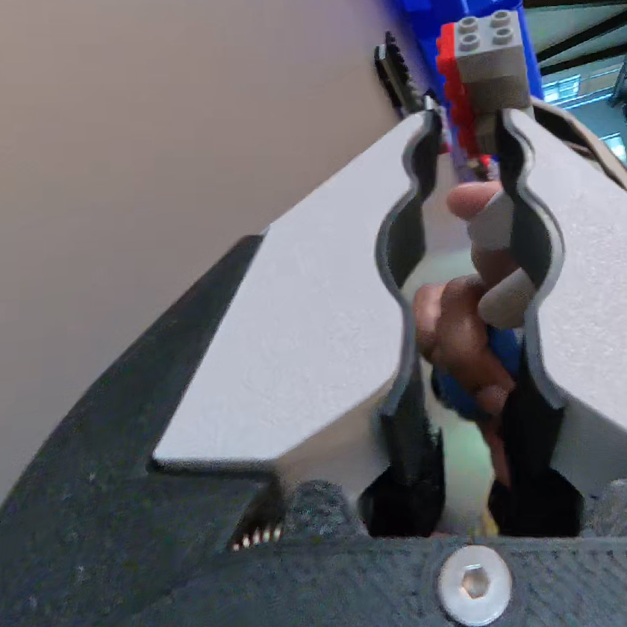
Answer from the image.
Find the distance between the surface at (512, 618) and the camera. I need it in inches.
About 2.1 inches.

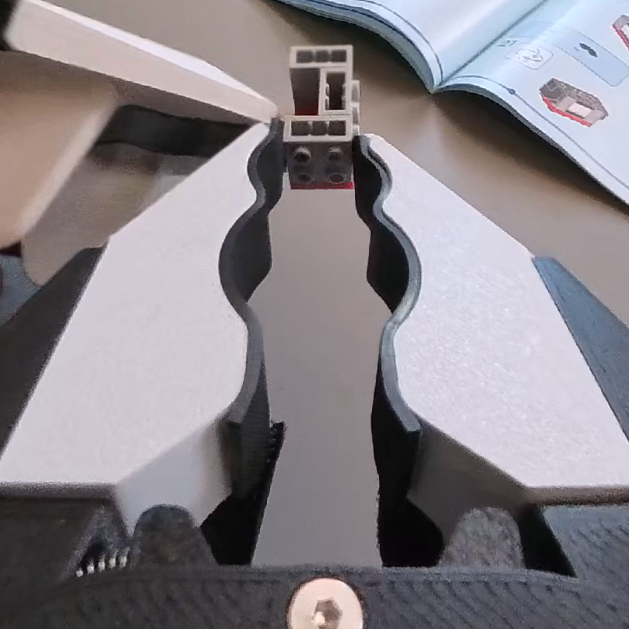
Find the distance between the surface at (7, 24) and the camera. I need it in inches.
About 5.2 inches.

